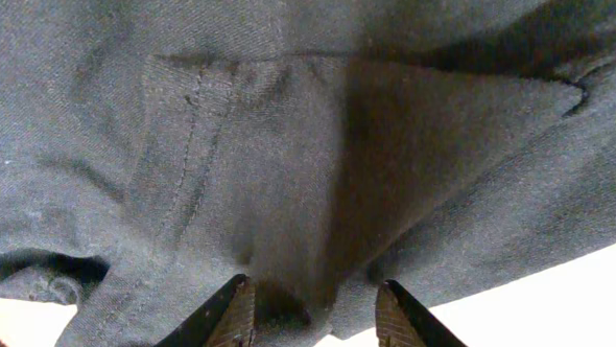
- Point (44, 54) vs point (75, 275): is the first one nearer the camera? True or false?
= true
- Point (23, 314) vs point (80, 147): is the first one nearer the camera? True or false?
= false
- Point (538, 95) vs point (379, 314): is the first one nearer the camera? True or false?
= true
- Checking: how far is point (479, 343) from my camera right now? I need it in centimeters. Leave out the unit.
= 12.5
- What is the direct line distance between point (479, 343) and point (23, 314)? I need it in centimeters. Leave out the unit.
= 27.9
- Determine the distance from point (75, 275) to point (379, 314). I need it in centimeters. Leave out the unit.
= 11.8
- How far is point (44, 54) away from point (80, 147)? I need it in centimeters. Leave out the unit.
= 3.0
